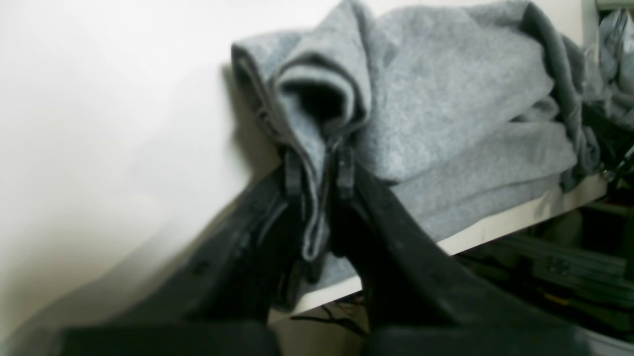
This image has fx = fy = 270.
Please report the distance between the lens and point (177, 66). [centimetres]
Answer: ~10.2 cm
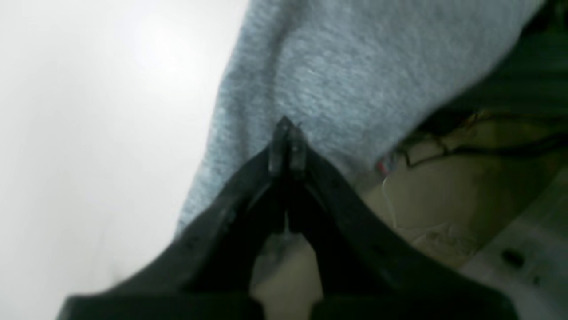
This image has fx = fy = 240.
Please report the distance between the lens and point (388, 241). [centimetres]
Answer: ~6.0 cm
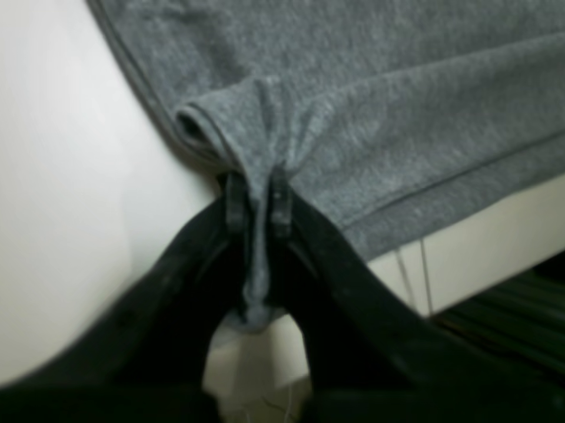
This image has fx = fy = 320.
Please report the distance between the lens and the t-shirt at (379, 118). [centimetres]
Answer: ~14.6 cm
